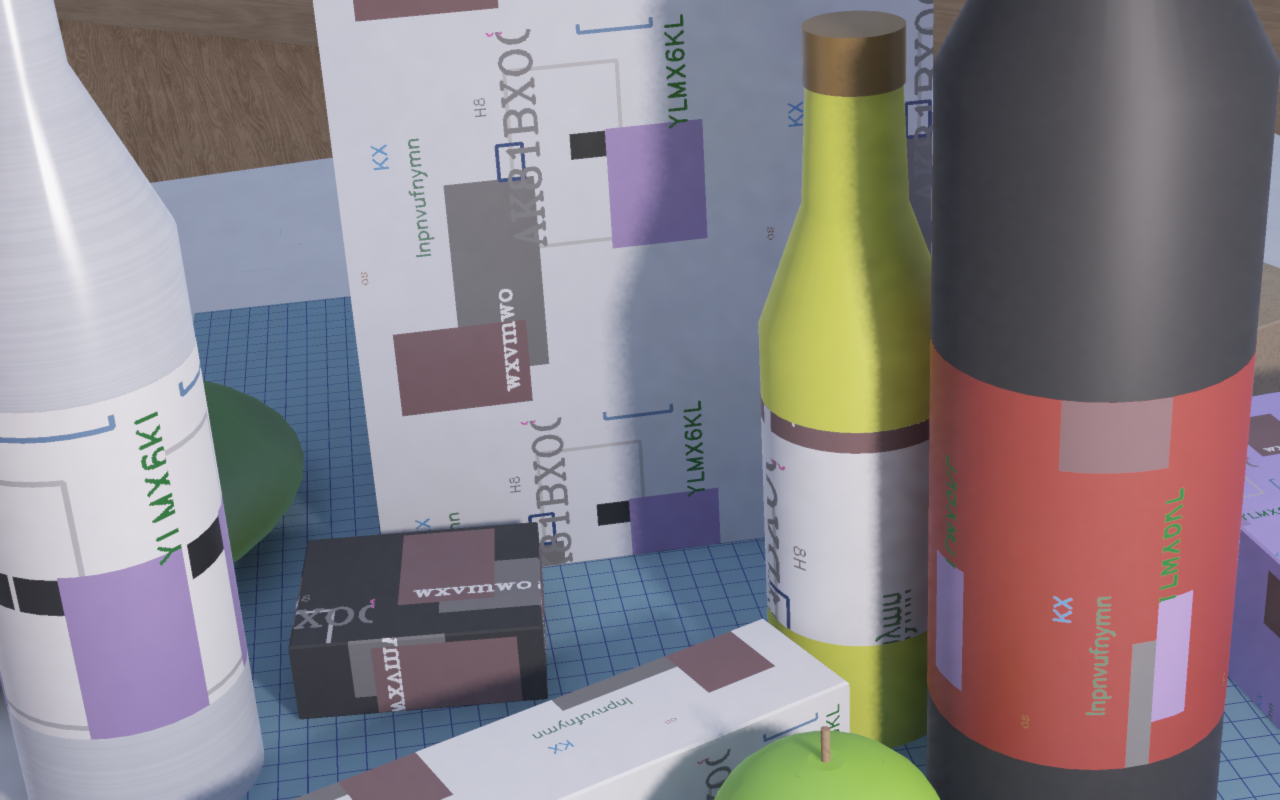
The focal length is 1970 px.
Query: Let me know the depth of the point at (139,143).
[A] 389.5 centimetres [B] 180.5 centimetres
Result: A
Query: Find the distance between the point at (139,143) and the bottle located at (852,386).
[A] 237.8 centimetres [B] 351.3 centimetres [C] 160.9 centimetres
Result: B
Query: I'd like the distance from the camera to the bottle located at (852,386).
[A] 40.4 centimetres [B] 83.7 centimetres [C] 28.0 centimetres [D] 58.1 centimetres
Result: D
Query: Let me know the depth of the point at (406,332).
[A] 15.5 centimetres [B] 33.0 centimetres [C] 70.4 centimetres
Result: C
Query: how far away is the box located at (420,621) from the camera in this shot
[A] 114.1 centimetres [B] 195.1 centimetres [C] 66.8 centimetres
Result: C
